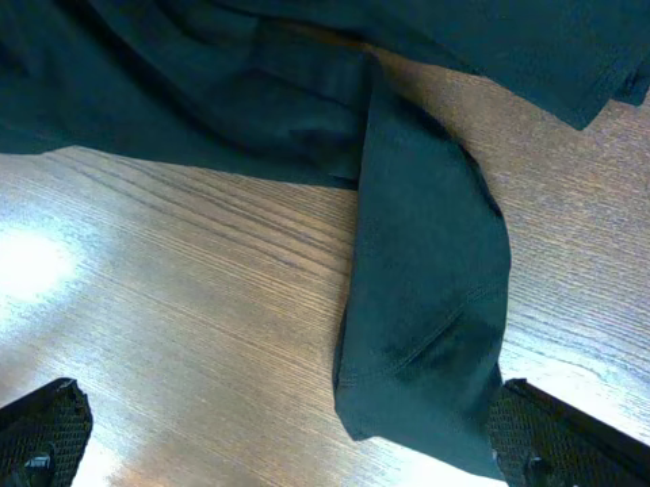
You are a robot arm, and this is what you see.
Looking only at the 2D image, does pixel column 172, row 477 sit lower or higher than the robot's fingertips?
Pixel column 172, row 477 is lower in the 2D image.
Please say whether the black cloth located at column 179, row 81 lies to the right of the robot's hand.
nope
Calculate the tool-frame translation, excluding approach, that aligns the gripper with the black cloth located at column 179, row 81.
To center the black cloth located at column 179, row 81 on the tool axis, the gripper moves 7.2 centimetres left and 4.8 centimetres up.
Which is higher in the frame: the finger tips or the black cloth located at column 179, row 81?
The black cloth located at column 179, row 81 is higher in the frame.
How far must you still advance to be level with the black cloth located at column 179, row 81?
Ignoring sideways offset, the black cloth located at column 179, row 81 is ahead of the fingertips along the tool axis by 22.8 centimetres.
